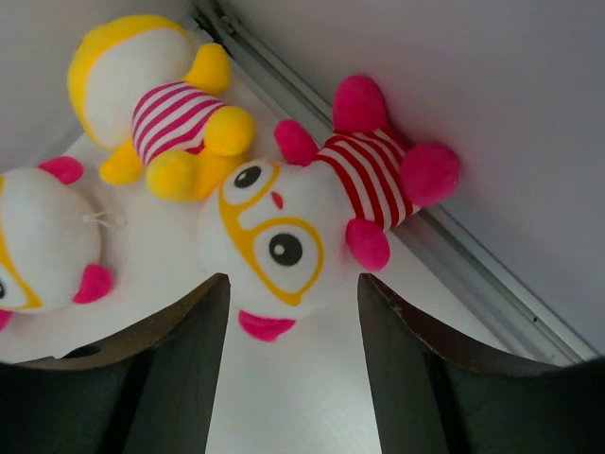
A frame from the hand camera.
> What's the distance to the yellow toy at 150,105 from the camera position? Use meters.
About 0.279 meters
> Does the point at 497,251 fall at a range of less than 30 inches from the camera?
Yes
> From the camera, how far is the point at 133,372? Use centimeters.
About 6.2 centimeters
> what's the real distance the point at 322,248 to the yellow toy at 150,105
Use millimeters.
About 172 millimeters
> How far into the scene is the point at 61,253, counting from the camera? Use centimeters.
About 29.5 centimeters
